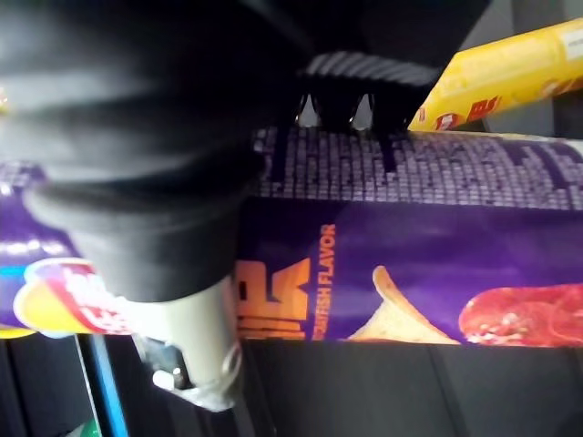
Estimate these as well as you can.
<question>How far from the camera would you say the spot at pixel (60,299) is? Round it. Use a full sentence.</question>
<answer>From the viewpoint of this photo, the spot at pixel (60,299) is 8 cm away.</answer>
<question>So how far away from us is the spot at pixel (342,187) in this picture? Round it. Use a full sentence.</question>
<answer>From the viewpoint of this photo, the spot at pixel (342,187) is 8 cm away.</answer>
<question>Now find how far the spot at pixel (332,261) is from the spot at pixel (535,300). Round it. Use a full sentence.</question>
<answer>Between the spot at pixel (535,300) and the spot at pixel (332,261), the distance is 6 cm.</answer>
